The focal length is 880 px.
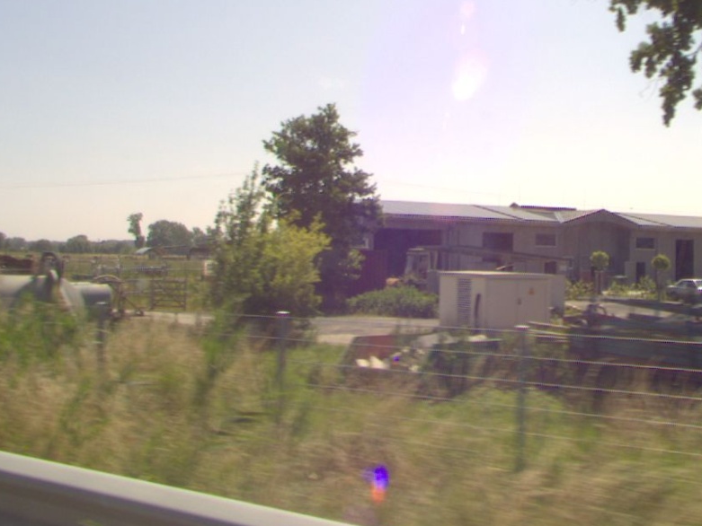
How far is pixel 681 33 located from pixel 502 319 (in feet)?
31.5

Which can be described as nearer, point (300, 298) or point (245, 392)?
point (245, 392)

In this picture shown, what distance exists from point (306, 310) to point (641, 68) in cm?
1147

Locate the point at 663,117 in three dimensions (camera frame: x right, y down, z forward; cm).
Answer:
(948, -424, 2591)

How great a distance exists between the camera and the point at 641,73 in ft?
79.6

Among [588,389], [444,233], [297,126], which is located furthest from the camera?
[444,233]

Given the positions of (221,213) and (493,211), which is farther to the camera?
(493,211)

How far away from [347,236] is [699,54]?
19.7 m

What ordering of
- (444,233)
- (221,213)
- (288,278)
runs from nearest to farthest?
(288,278)
(221,213)
(444,233)

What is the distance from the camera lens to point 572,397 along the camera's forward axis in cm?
1458

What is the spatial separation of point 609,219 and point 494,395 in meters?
61.2

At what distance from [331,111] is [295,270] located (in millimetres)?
17104

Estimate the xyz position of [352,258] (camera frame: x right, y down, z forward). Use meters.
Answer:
(0.19, -0.19, 41.28)

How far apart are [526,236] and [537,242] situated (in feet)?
10.4

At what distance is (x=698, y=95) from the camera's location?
86.1ft

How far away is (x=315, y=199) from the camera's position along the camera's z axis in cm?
3994

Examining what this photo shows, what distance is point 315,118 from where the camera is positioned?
39.9 meters

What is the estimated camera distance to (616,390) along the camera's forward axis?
14.1 m

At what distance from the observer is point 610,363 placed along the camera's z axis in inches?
559

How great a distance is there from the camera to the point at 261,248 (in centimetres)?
2519

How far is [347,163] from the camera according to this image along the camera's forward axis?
4177cm

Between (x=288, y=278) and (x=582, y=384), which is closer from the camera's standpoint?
(x=582, y=384)

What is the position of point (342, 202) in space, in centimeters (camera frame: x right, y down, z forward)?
(-31, -262, 3959)
